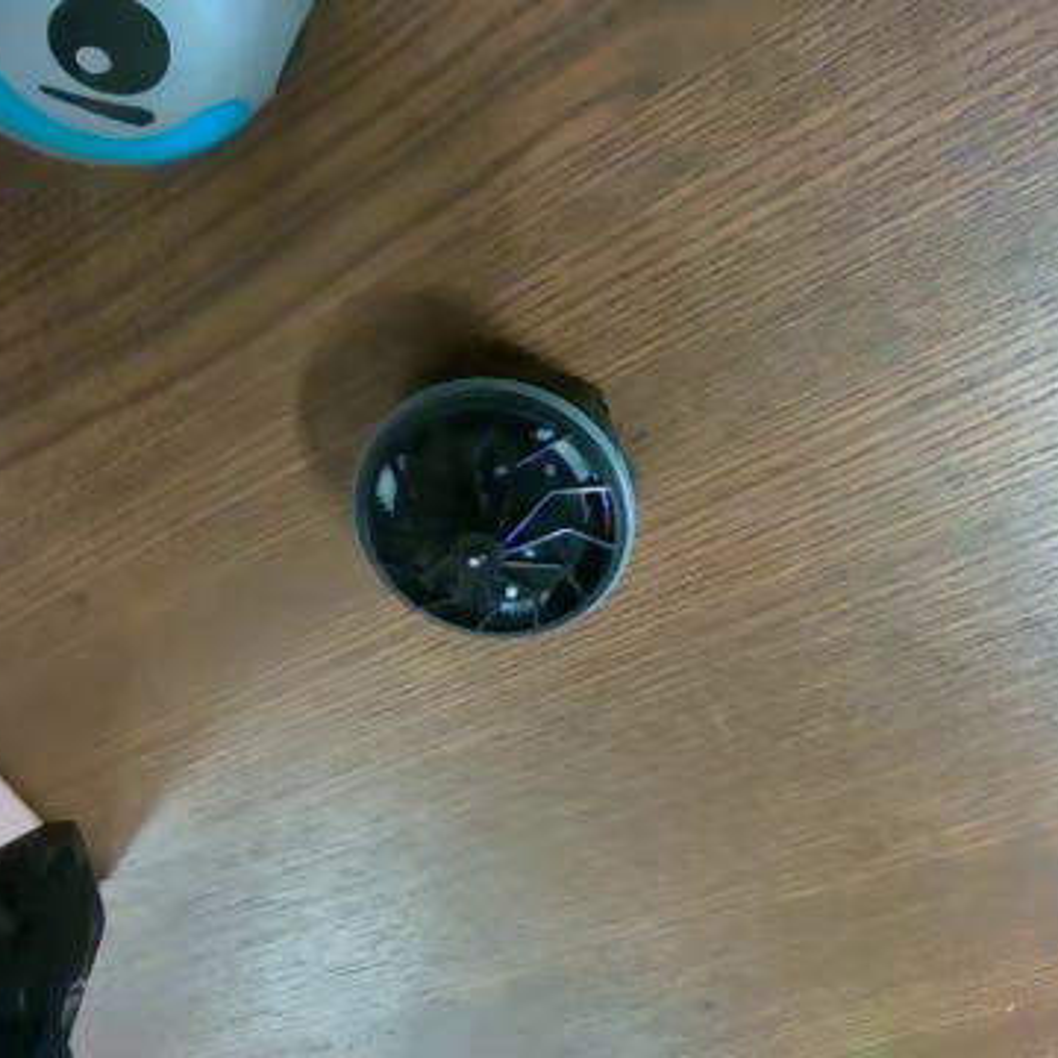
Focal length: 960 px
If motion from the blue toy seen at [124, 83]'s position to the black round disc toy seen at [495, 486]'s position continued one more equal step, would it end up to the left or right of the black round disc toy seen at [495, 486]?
Right.
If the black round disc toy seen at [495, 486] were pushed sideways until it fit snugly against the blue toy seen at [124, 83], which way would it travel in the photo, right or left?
Left.
